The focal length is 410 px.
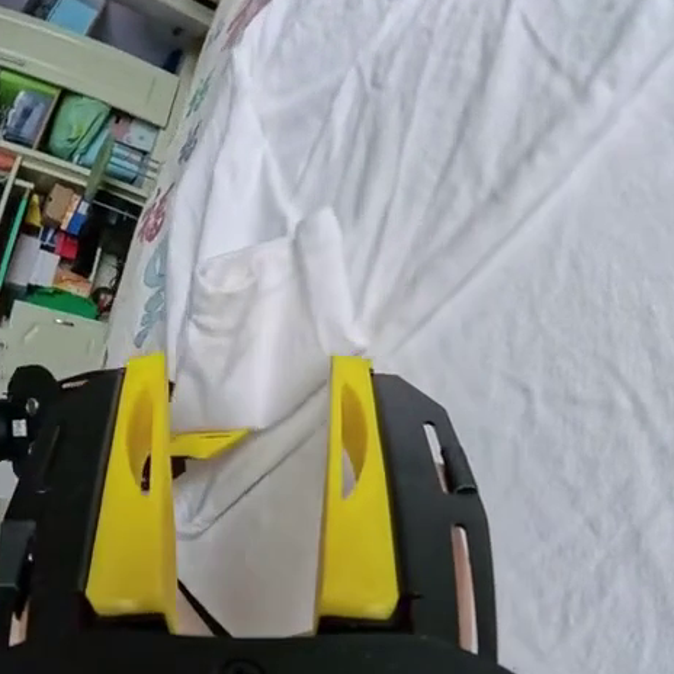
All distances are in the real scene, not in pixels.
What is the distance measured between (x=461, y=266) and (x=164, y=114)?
2697mm

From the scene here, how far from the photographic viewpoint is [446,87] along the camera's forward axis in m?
0.20

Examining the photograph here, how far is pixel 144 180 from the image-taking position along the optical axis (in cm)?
218.2

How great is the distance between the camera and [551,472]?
0.14 m

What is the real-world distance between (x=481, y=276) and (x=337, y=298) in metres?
0.08

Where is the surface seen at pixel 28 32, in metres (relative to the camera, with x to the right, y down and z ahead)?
(-1.636, -1.834, 1.547)

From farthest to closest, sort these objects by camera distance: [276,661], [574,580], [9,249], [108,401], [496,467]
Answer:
[9,249] → [496,467] → [574,580] → [108,401] → [276,661]

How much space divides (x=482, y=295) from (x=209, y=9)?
2382mm

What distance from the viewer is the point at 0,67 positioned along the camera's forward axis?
1.50m

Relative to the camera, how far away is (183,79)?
2.30 m

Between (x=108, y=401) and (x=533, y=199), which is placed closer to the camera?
(x=108, y=401)

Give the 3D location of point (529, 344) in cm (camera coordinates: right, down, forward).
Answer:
(7.5, 0.2, 15.4)

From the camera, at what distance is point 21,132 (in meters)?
1.68

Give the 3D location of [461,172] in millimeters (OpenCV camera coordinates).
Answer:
(62, -78, 189)

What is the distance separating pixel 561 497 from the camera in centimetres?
13.1

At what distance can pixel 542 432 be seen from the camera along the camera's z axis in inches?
5.62

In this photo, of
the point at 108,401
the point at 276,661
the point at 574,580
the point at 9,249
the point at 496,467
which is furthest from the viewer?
the point at 9,249

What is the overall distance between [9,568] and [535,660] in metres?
0.17

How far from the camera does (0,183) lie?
1701 millimetres

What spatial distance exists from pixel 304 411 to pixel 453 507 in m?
0.16

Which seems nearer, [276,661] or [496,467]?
[276,661]

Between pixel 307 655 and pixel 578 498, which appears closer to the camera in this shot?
pixel 307 655

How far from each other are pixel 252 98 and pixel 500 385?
0.41 metres
